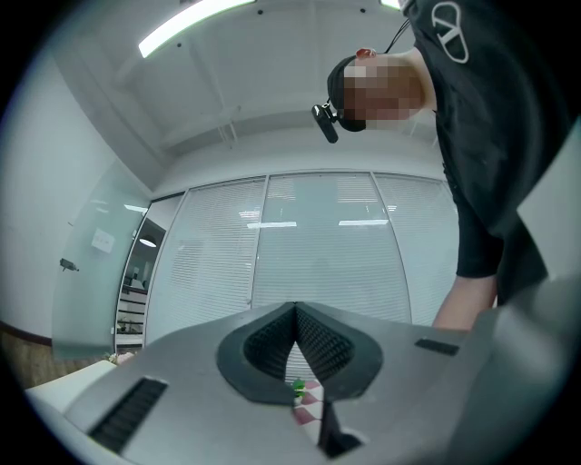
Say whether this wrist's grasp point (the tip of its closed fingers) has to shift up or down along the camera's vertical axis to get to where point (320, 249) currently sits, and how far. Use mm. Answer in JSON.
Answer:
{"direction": "down", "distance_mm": 60}

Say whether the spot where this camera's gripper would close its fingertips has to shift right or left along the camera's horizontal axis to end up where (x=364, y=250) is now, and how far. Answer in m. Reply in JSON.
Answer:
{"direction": "right", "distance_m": 0.516}

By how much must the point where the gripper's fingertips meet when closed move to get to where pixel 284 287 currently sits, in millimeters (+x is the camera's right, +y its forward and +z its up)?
(-51, 756, -304)

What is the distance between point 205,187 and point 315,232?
1360mm

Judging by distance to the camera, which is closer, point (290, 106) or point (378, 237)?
point (378, 237)

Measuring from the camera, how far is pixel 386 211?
1.017 m

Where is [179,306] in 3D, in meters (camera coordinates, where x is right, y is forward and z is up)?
(-0.920, 0.861, -0.604)

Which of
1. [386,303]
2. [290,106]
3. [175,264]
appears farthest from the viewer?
[290,106]

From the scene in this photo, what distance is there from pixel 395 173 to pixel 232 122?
6.785 ft

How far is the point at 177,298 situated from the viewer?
893 millimetres

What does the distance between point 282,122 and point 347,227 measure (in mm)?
1761

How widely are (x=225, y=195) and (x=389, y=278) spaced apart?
1.611 metres

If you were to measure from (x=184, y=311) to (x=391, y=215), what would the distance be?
186.7 centimetres

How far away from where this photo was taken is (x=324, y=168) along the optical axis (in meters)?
1.258

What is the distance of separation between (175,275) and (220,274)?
499 mm

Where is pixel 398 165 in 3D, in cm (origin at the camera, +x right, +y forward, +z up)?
(121.9, 121.9, 76.5)

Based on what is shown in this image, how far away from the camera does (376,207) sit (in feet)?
3.420

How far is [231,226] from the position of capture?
1.136 m

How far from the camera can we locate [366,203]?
42.04 inches

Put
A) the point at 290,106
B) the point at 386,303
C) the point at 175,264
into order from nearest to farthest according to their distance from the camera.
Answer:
the point at 386,303 < the point at 175,264 < the point at 290,106

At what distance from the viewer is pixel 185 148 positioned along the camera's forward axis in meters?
1.859

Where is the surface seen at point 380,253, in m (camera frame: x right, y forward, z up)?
(0.645, 0.878, -0.148)

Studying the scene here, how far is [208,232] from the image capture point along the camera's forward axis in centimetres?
114.0

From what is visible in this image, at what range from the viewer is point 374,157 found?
129.5 centimetres

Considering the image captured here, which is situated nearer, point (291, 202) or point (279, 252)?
point (279, 252)

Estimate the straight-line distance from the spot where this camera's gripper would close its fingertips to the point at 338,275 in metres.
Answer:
0.838
